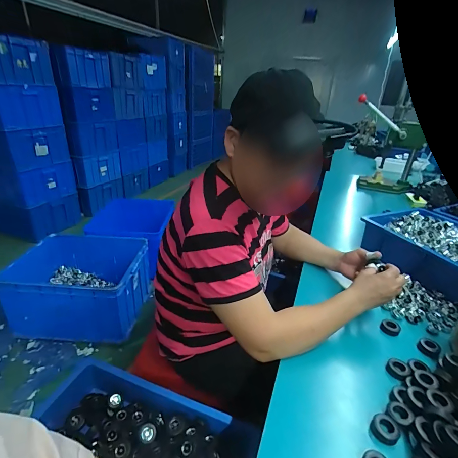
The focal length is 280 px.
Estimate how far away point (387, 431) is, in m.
0.412
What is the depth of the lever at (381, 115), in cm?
124.2
